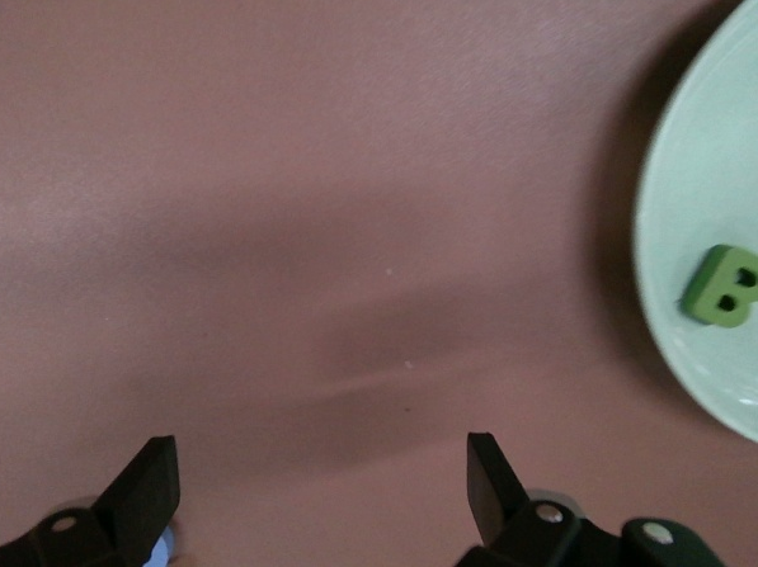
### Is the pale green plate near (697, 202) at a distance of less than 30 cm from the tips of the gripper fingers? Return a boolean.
True

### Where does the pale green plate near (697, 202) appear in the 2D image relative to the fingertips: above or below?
Above

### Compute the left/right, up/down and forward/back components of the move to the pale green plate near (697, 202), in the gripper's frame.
Right by 14.6 cm, up by 8.1 cm, forward by 3.5 cm

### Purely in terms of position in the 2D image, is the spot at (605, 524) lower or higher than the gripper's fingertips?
Lower

